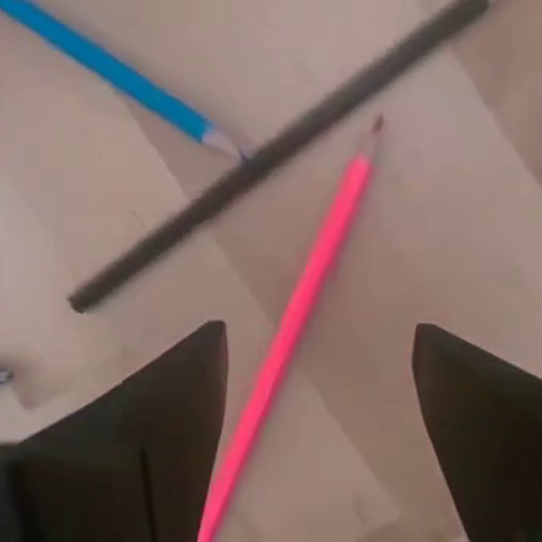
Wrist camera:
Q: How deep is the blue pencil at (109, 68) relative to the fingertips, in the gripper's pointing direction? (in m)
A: The blue pencil at (109, 68) is 0.073 m ahead.
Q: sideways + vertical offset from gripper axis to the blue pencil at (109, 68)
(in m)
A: The in-plane displacement from the gripper axis to the blue pencil at (109, 68) amounts to 0.066 m left and 0.061 m up.
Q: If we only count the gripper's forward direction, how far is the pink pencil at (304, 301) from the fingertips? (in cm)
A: Roughly 4.6 cm.
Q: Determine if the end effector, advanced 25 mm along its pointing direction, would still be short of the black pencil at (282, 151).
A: yes
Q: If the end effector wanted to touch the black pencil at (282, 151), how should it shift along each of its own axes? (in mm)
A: You'd move 10 mm left, 36 mm up and 60 mm forward.
